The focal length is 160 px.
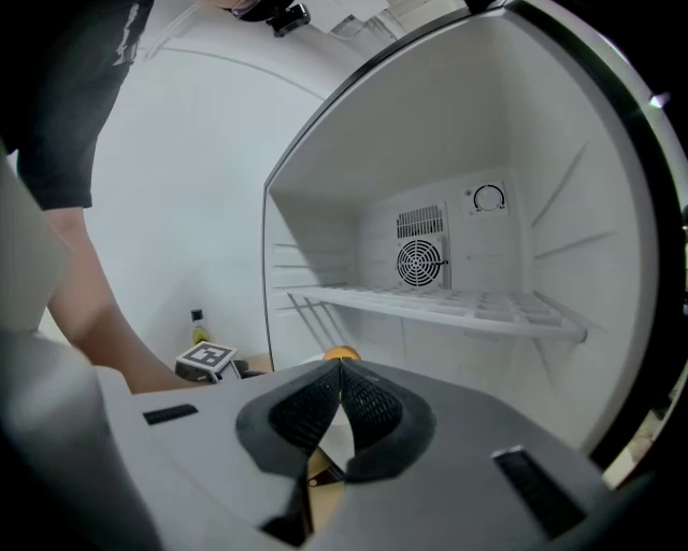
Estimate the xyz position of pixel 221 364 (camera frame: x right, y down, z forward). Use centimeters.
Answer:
(-14.5, 10.5, 15.2)

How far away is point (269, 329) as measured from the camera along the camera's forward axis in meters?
0.272

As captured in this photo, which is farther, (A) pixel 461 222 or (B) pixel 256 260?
(B) pixel 256 260

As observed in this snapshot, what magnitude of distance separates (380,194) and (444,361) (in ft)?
1.060

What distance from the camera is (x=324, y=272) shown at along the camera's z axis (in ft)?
1.114

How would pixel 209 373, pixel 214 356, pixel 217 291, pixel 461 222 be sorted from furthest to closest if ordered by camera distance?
pixel 217 291, pixel 461 222, pixel 214 356, pixel 209 373

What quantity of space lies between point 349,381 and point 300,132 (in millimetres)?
259

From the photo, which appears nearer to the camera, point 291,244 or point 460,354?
point 460,354

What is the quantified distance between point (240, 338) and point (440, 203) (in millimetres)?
653

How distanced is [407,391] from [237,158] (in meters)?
0.737

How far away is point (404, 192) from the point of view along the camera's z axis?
10.64 inches

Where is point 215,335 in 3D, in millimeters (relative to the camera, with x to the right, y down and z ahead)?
(-407, 188, 420)

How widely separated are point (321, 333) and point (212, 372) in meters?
0.226

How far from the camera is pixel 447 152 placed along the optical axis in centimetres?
15.7

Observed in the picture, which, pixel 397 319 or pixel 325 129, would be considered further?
pixel 397 319

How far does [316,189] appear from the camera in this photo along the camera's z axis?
265 mm

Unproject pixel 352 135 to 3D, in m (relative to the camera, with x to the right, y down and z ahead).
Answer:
(0.009, -0.155, 0.146)

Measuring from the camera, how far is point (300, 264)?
30.6 centimetres

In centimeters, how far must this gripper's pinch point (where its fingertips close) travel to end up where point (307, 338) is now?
23.2

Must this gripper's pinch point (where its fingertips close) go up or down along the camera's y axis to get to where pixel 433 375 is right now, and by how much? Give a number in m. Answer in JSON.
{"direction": "down", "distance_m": 0.125}

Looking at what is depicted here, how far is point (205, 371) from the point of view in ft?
0.446

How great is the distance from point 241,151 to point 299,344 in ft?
2.230

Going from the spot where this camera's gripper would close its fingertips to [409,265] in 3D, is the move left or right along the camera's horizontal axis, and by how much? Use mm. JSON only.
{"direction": "right", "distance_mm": 122}

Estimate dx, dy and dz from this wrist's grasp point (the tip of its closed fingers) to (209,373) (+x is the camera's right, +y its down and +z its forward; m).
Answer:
(-0.146, 0.058, 0.029)

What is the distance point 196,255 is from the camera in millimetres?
388

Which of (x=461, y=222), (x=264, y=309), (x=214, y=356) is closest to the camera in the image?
(x=214, y=356)

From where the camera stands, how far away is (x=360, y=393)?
8.4 centimetres
